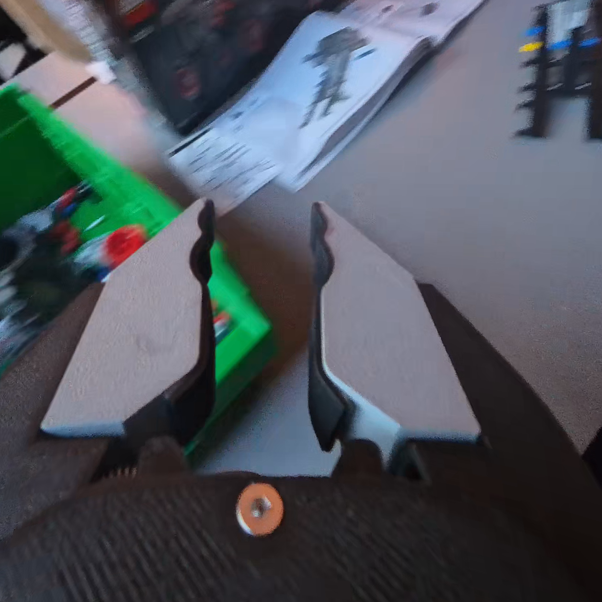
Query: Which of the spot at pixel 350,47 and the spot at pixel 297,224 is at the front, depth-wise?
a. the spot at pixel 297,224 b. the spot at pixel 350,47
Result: a
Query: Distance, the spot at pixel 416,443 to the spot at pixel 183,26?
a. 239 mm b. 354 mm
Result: b
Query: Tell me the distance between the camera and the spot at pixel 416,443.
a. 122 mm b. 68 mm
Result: b
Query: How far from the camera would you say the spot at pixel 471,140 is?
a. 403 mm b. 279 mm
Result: b
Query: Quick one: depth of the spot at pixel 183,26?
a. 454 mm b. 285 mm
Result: b
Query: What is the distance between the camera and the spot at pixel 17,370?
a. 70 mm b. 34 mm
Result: a
